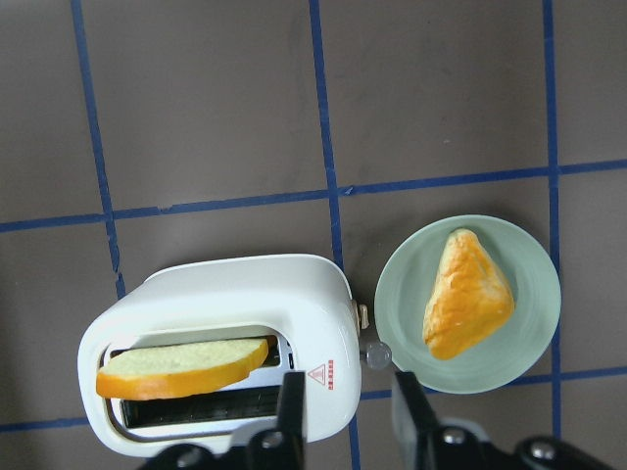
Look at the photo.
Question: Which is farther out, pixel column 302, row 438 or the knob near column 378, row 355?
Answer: the knob near column 378, row 355

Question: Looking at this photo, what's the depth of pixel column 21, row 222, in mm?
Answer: 497 mm

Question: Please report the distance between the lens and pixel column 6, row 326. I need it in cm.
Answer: 51.7 cm

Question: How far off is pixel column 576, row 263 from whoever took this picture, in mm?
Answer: 505 mm

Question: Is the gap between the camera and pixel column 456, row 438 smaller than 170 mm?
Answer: yes

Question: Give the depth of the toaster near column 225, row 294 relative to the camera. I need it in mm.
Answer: 362 mm

